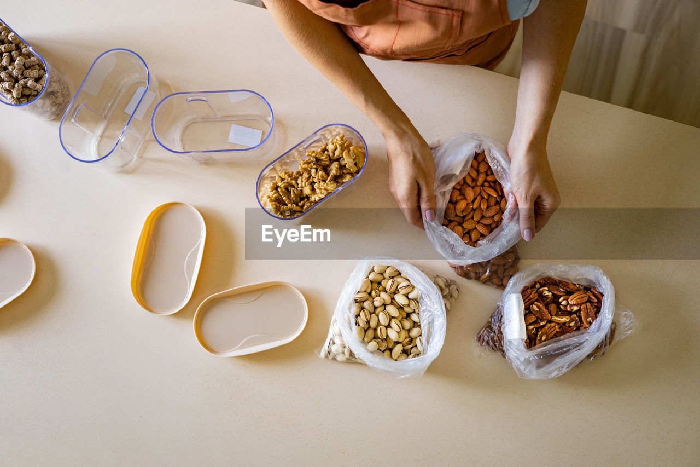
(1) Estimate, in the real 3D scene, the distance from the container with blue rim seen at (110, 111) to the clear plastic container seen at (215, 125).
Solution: about 0.142 m
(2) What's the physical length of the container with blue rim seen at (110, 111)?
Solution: about 0.154 m
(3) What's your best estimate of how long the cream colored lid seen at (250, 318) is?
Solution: about 0.141 m
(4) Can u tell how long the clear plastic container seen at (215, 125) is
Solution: about 0.162 m
